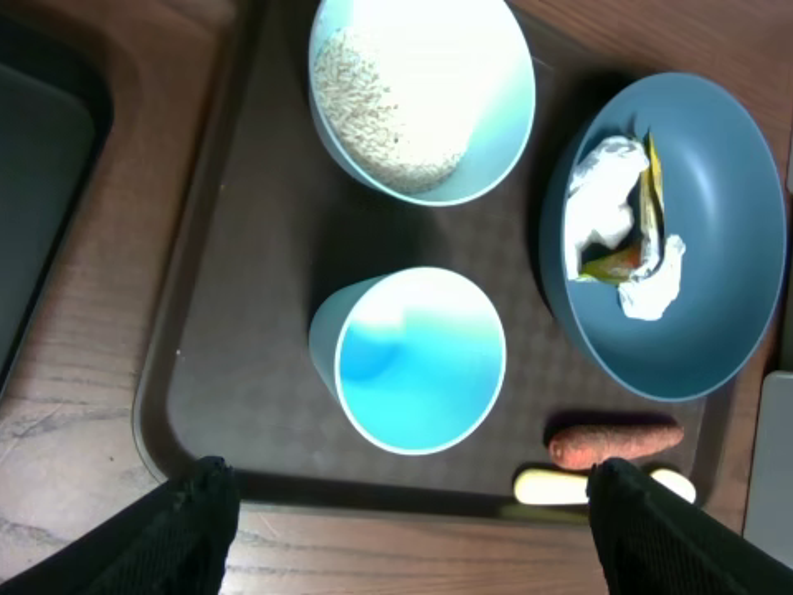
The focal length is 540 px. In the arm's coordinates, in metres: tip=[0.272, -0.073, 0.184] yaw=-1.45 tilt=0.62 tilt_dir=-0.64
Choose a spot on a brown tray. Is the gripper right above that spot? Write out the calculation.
Brown tray: at (291, 232)
Spot straight below the gripper: (238, 355)
Error right in the picture ≈ 0.026 m
Error up in the picture ≈ 0.062 m
Picture right, in the arm's axes = (cos(yaw), sin(yaw)) = (cos(-1.45), sin(-1.45)) = (0.121, -0.993)
Picture up, in the arm's axes = (-sin(yaw), cos(yaw)) = (0.993, 0.121)
Move = error right · picture right + error up · picture up = 0.026 · (0.121, -0.993) + 0.062 · (0.993, 0.121) = (0.065, -0.018) m
New position = tip + move = (0.272, -0.073) + (0.065, -0.018) = (0.337, -0.091) m
Distance to move = √(0.065² + (-0.018)²) = 0.067 m
Lined up (within 0.02 m)? 0.067 ≥ 0.02, so no
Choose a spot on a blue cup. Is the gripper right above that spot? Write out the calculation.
Blue cup: at (408, 337)
Spot straight below the gripper: (238, 355)
Error right in the picture ≈ 0.087 m
Error up in the picture ≈ 0.007 m
Picture right, in the arm's axes = (cos(yaw), sin(yaw)) = (cos(-1.45), sin(-1.45)) = (0.121, -0.993)
Picture up, in the arm's axes = (-sin(yaw), cos(yaw)) = (0.993, 0.121)
Move = error right · picture right + error up · picture up = 0.087 · (0.121, -0.993) + 0.007 · (0.993, 0.121) = (0.017, -0.086) m
New position = tip + move = (0.272, -0.073) + (0.017, -0.086) = (0.289, -0.159) m
Distance to move = √(0.017² + (-0.086)²) = 0.088 m
Lined up (within 0.02 m)? 0.088 ≥ 0.02, so no
